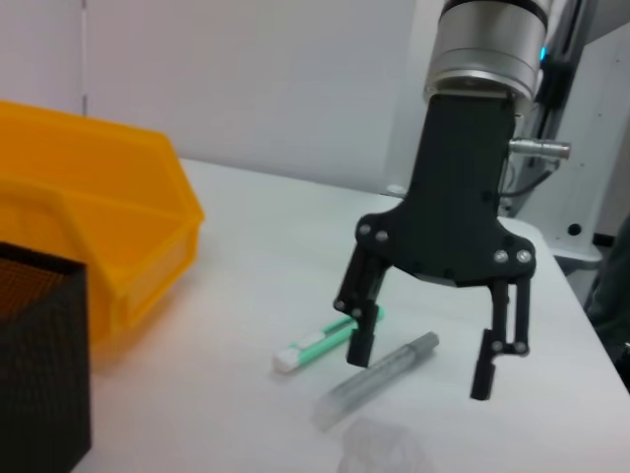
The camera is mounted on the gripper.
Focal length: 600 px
Operator: please estimate depth for the green-and-white art knife at (x=325, y=343)
a: 42.2 centimeters
b: 10.4 centimeters
c: 85.1 centimeters
d: 20.9 centimeters
Robot: a
Operator: So how far away from us is the grey glue stick at (x=379, y=378) in this picture?
a: 19.7 centimeters
b: 39.7 centimeters
Robot: b
Operator: From where the camera sits, does the point at (x=207, y=321) lie nearer than the point at (x=464, y=215)?
a: No
b: Yes
Robot: a
Operator: From this vantage point, how far off is the point at (x=22, y=203)?
a: 49.9 centimeters
b: 15.4 centimeters
c: 33.7 centimeters
d: 22.8 centimeters
Robot: c
Operator: What depth does the camera see the point at (x=167, y=25) at?
a: 73.1 centimeters
b: 148.4 centimeters
Robot: a
